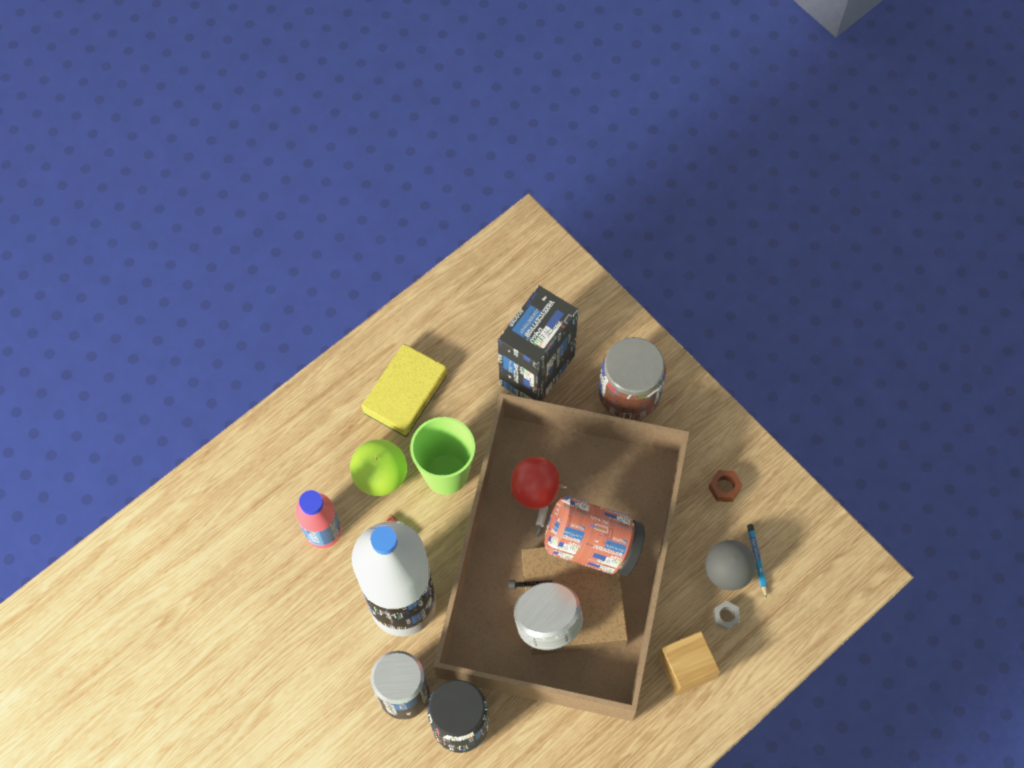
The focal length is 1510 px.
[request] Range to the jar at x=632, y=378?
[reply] 2.02 m
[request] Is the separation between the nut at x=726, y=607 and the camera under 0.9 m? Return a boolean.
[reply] false
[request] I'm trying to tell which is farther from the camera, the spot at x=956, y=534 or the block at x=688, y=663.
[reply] the spot at x=956, y=534
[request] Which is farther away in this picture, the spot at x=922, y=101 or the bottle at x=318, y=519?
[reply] the spot at x=922, y=101
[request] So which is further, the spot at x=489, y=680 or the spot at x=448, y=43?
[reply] the spot at x=448, y=43
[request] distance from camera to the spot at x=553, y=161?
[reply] 3.13 m
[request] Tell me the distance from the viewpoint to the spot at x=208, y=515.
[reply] 2.07 m
